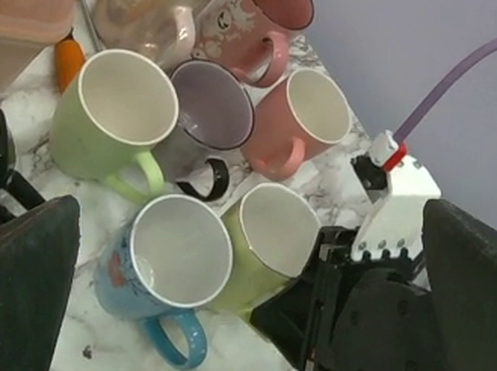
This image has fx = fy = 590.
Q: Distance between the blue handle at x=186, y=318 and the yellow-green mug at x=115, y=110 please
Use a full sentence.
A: In the real scene, the blue handle at x=186, y=318 and the yellow-green mug at x=115, y=110 are separated by 17.5 centimetres, point to point.
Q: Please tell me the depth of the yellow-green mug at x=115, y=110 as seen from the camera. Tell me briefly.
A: The yellow-green mug at x=115, y=110 sits 47.8 centimetres from the camera.
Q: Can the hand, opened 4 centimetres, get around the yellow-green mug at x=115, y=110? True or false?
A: False.
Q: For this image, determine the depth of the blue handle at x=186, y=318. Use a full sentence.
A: The distance from the camera to the blue handle at x=186, y=318 is 41.4 centimetres.
